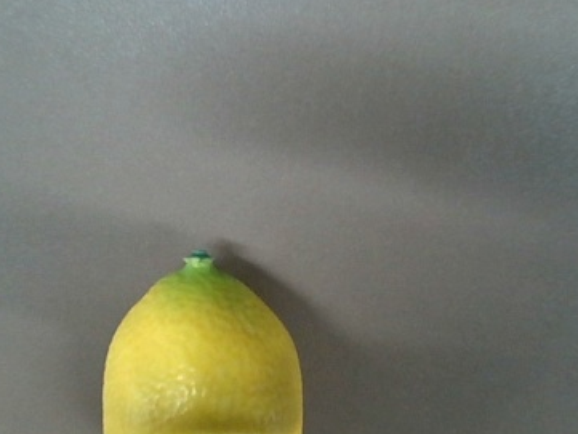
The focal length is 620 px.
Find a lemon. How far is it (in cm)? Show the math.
Location: (200, 373)
Edges: (103, 395), (301, 395)
Size in the image = 301 − 103 = 198 px
True size ≈ 5.9 cm
Distance = focal length × true size / size in the image = 620 × 5.9 / 198 = 18.5 cm
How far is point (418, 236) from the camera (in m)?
0.208
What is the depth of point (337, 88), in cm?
19.1
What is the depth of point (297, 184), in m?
0.203
